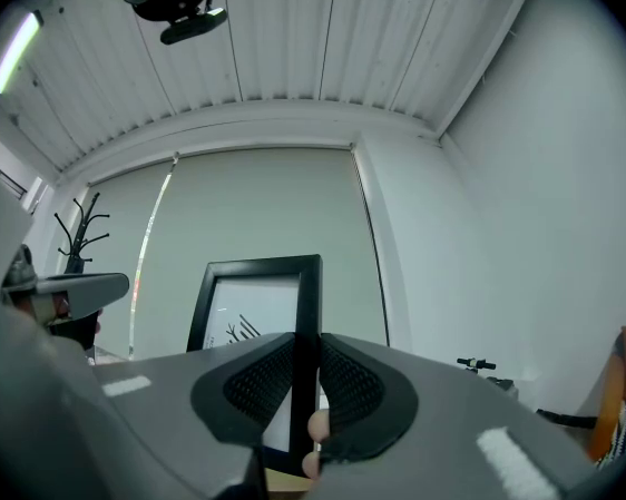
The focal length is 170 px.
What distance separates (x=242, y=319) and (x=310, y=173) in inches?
52.97

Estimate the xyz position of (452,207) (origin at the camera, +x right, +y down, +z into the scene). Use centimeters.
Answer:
(108.2, -32.8, 107.0)

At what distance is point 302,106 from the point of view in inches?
45.04

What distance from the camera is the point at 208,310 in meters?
0.122

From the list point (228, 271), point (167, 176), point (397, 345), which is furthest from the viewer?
point (167, 176)

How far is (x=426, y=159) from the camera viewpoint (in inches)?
48.27

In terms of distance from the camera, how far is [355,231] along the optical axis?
3.734 feet

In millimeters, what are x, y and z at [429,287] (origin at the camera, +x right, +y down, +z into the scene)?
(659, 212, 833)

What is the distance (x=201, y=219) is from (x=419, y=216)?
1.505 m

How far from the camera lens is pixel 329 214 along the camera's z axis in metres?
1.163

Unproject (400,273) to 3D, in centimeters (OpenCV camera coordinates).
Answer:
(48.3, 12.8, 86.7)

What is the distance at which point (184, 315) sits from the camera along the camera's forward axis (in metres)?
0.843

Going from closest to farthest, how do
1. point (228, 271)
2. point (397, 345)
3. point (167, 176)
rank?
point (228, 271)
point (397, 345)
point (167, 176)

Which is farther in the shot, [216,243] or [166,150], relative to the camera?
[166,150]

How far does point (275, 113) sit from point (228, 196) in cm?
78.3

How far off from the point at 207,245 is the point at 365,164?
4.288ft

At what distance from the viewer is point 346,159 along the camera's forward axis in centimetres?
137.6

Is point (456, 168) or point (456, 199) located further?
point (456, 168)

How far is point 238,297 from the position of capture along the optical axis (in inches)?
4.88

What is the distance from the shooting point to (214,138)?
123.1cm

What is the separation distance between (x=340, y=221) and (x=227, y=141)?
4.055 feet

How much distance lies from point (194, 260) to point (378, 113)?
1913 mm

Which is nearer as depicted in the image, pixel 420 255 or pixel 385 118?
pixel 420 255
